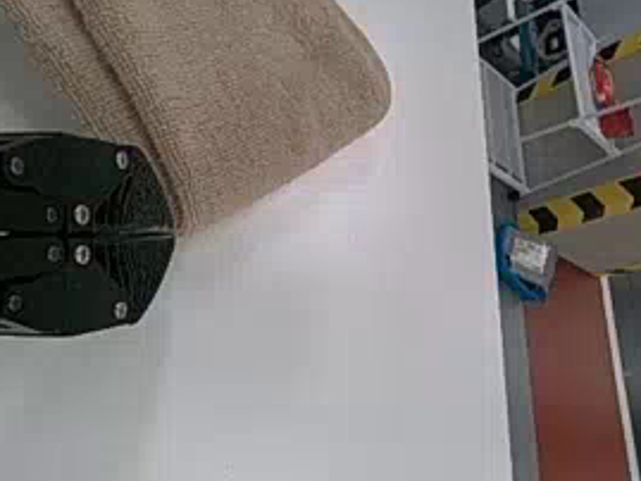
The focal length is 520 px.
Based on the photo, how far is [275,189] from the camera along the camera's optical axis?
0.856 ft

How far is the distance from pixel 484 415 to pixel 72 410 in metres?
0.269

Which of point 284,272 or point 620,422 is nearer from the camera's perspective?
point 284,272

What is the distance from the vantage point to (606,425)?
2268 millimetres

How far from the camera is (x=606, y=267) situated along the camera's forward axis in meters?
2.514

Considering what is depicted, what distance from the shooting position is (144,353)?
218 mm

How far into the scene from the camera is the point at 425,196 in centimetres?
37.8

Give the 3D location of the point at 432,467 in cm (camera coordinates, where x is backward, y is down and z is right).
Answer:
(-31.4, 13.9, 6.8)

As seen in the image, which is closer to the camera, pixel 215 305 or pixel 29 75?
pixel 29 75

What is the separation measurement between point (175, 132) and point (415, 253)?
19.4 centimetres

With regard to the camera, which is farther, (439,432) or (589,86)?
(589,86)

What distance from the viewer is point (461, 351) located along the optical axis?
0.359m

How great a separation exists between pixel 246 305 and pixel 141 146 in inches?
3.55

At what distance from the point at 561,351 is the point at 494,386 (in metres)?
2.048

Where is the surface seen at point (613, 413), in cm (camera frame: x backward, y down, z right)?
(-235.3, 80.9, 137.0)

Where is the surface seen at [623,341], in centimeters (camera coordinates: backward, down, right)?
(-264.5, 53.5, 159.4)

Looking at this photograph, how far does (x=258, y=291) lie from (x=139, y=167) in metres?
0.099

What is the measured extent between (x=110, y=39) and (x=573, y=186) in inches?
84.67

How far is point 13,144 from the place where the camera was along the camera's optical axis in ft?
0.467

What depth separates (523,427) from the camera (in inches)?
71.92

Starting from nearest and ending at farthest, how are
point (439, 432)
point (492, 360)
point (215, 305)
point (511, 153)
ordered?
point (215, 305) → point (439, 432) → point (492, 360) → point (511, 153)

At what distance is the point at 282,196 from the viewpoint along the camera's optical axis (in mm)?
291

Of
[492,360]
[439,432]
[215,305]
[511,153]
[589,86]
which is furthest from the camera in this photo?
[511,153]
